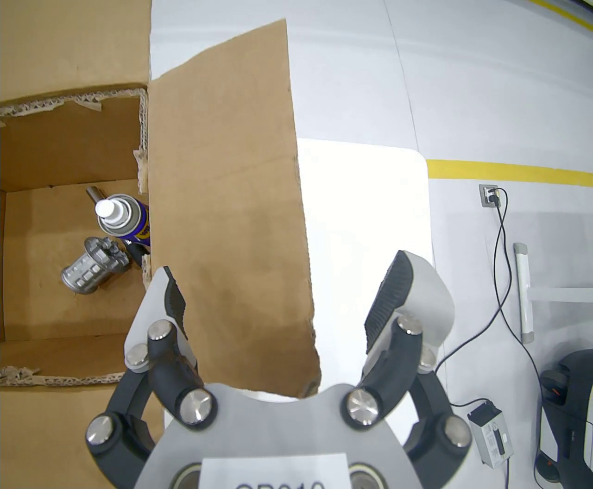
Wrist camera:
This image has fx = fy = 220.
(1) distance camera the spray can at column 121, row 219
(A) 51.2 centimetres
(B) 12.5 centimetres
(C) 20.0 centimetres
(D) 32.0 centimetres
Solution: (C) 20.0 centimetres
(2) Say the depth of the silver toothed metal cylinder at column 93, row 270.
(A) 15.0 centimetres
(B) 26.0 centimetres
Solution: (B) 26.0 centimetres
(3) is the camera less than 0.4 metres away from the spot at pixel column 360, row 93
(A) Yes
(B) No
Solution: (B) No
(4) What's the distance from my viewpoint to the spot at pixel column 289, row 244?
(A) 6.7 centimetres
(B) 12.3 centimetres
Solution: (B) 12.3 centimetres
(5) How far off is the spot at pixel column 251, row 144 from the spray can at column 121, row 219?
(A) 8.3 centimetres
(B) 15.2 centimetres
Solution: (B) 15.2 centimetres
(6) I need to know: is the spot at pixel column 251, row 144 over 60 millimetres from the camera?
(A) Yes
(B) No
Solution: (A) Yes
